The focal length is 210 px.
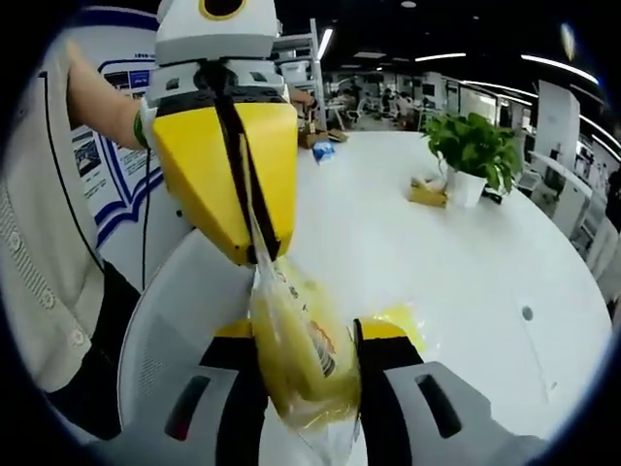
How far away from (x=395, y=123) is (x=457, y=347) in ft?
18.672

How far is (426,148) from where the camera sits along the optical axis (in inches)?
44.64

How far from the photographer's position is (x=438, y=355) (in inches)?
9.65

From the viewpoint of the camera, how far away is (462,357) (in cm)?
22.6

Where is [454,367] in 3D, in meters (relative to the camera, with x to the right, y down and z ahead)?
(0.236, 0.229, 0.217)

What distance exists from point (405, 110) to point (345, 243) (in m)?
5.717

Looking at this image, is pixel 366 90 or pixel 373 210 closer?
pixel 373 210

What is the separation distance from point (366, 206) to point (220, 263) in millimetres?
453

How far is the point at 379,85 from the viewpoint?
4.399 m

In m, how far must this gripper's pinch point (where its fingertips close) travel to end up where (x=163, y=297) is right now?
0.281

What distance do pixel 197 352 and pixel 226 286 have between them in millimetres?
148

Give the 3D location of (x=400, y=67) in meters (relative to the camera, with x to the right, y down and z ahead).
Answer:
(2.373, -4.356, 3.825)

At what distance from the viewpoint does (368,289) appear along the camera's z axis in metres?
0.383

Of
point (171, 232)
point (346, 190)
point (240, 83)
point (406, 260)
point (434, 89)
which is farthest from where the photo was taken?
point (434, 89)

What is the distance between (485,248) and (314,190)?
60.2 cm

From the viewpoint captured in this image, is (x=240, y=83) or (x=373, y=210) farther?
(x=373, y=210)

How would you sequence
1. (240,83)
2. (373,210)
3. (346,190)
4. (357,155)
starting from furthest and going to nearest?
(357,155) > (346,190) > (373,210) > (240,83)

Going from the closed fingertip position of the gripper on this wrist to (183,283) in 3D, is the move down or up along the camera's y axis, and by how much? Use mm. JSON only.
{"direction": "down", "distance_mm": 38}

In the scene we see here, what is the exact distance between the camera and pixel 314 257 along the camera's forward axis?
1.552ft

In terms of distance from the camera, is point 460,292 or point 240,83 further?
point 460,292

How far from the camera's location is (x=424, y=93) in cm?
400.7

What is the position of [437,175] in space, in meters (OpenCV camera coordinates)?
(0.564, -0.244, 0.775)

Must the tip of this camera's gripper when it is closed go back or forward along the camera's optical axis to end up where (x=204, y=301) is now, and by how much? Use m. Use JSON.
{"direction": "forward", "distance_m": 0.187}

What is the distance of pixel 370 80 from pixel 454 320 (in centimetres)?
605.8

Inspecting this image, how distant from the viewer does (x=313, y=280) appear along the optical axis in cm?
41.9

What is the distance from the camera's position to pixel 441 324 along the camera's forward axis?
28.9cm

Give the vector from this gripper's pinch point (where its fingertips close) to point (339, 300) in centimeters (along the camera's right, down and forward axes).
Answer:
(4.1, 8.0, 24.5)
